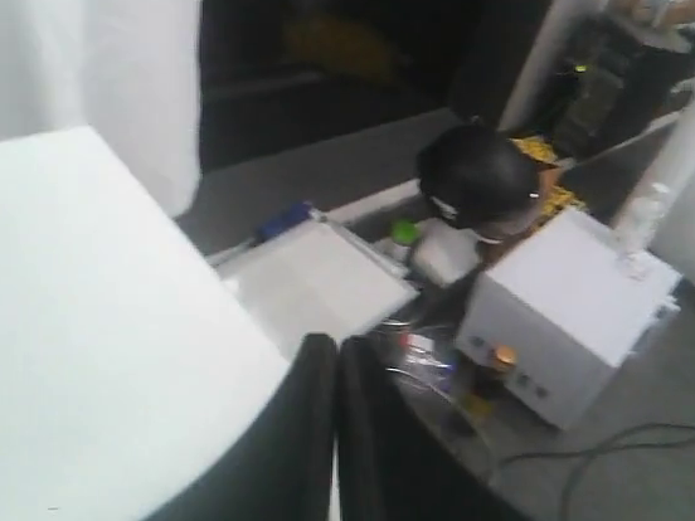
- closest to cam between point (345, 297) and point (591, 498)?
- That would be point (591, 498).
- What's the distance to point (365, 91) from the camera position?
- Its depth is about 8.0 ft.
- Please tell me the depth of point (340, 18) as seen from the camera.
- 7.5 ft or so.
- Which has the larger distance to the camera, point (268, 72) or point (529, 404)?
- Point (268, 72), by depth.
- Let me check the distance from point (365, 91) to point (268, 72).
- 1.3 ft or so.
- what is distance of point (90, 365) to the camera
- That's 1.3 ft.
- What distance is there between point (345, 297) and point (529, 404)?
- roughly 1.6 ft
